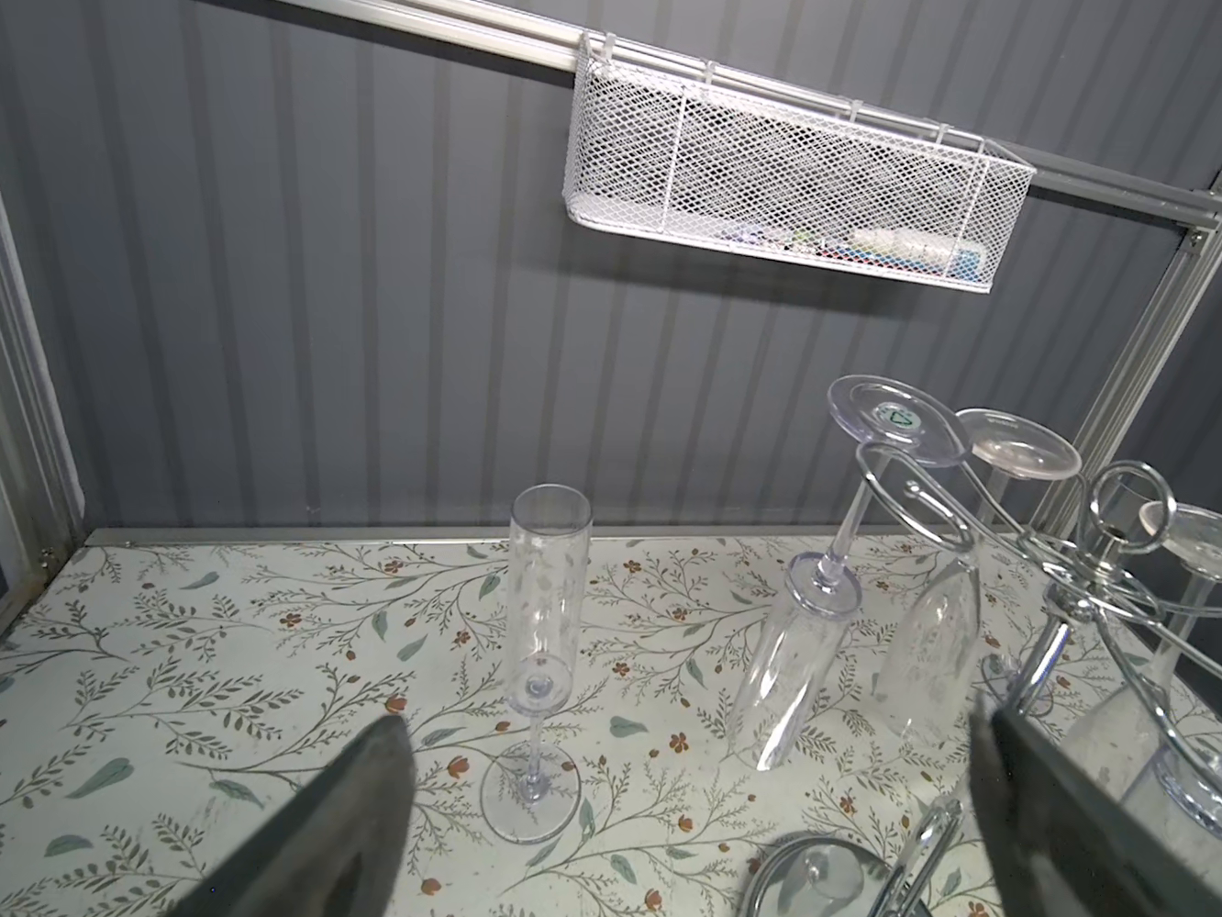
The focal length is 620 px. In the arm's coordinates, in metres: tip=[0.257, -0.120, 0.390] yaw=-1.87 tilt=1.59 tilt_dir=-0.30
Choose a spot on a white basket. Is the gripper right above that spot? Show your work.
White basket: at (703, 165)
Where the gripper would land: below the picture
Gap right in the picture ≈ 0.007 m
Gap up in the picture ≈ 0.424 m
Picture right, in the arm's axes = (cos(yaw), sin(yaw)) = (cos(-1.87), sin(-1.87)) = (-0.295, -0.956)
Picture up, in the arm's axes = (-sin(yaw), cos(yaw)) = (0.956, -0.295)
Move = gap right × picture right + gap up × picture up = 0.007 × (-0.295, -0.956) + 0.424 × (0.956, -0.295) = (0.403, -0.132) m
Target = tip + move = (0.257, -0.120) + (0.403, -0.132) = (0.660, -0.252) m
Length of the move = √(0.403² + (-0.132)²) = 0.424 m
Lined up (within 0.02 m)? 0.424 ≥ 0.02, so no
